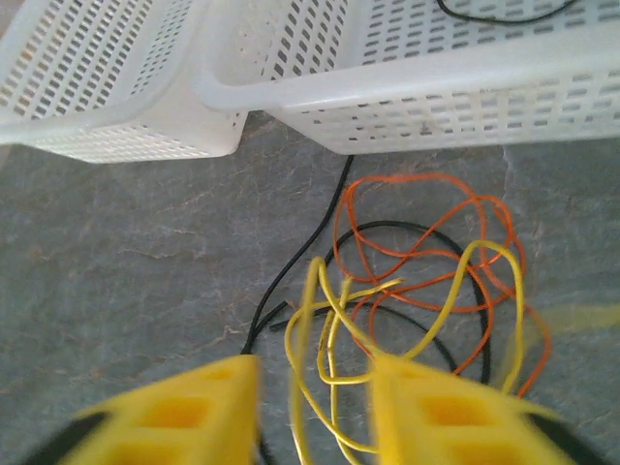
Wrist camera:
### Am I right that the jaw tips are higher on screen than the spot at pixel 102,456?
Yes.

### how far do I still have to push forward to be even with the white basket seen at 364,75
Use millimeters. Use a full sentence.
Ignoring sideways offset, the white basket seen at 364,75 is ahead of the fingertips along the tool axis by 80 millimeters.

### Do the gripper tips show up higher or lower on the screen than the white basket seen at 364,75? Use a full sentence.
The gripper tips are lower in the picture.

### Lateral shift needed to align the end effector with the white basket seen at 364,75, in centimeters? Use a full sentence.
Taken left-right from the claw, the white basket seen at 364,75 is located 1.8 centimeters right.

